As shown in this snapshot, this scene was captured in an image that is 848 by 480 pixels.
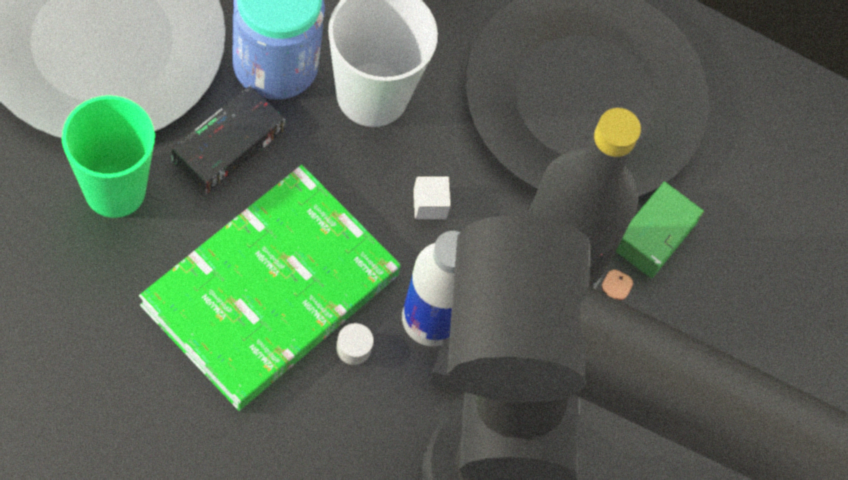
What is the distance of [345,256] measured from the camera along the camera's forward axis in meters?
1.525

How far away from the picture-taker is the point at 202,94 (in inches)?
61.99

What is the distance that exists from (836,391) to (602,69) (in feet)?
1.162

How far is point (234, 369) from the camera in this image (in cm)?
147.6

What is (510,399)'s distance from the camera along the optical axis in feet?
3.804

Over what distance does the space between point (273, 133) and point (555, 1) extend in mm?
291

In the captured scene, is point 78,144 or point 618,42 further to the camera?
point 618,42

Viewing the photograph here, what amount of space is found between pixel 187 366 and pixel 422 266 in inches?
8.77

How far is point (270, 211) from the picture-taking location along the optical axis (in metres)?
1.534

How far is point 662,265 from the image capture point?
157.6 centimetres

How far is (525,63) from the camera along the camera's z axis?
1.637 meters

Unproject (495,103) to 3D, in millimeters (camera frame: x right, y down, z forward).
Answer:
(63, -121, 1609)

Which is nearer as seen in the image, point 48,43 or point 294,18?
point 294,18

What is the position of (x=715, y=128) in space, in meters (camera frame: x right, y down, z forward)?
(0.263, -0.100, 1.636)

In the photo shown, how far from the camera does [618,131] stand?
1.283 m

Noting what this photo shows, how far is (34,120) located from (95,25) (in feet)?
0.370
